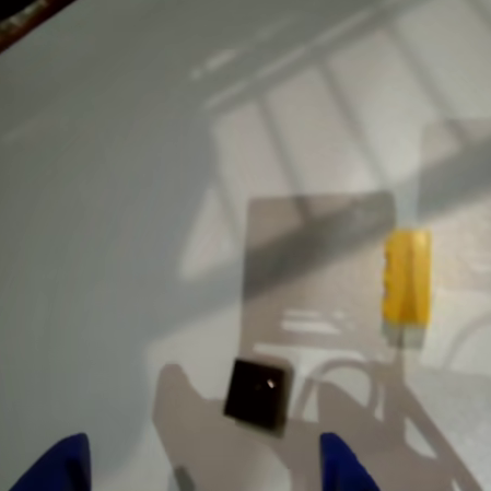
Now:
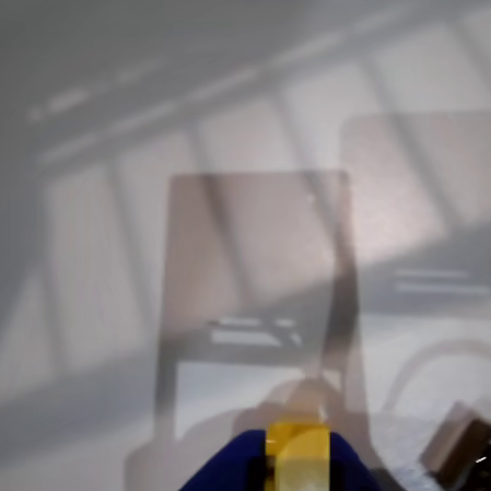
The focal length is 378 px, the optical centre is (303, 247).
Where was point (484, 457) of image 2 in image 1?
moved
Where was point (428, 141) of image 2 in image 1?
out of view
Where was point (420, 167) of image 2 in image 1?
out of view
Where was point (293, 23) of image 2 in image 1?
out of view
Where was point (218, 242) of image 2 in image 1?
[341, 124]
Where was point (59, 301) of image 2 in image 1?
[221, 184]
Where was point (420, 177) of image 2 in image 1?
out of view
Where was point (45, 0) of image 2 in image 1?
out of view
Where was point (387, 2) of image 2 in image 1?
out of view
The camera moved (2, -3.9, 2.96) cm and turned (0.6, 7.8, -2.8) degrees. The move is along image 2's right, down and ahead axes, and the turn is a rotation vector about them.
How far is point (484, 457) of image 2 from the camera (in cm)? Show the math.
In image 1: it moved, so can't triangulate
Estimated depth ≈ 7.1 cm
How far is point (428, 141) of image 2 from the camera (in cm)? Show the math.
In image 1: out of view, so can't triangulate
Estimated depth ≈ 9.6 cm
